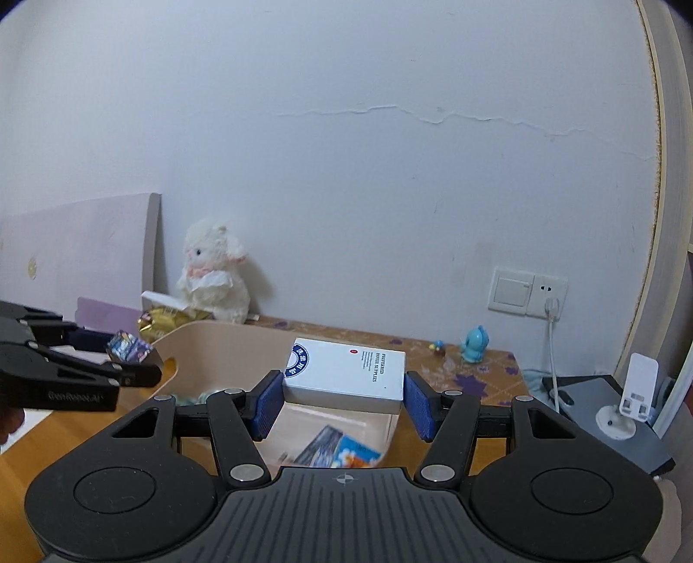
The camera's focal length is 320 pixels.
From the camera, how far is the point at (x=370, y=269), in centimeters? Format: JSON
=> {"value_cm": 65.1}
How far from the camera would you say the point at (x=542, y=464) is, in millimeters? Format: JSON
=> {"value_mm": 53}
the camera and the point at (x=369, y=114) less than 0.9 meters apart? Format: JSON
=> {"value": true}
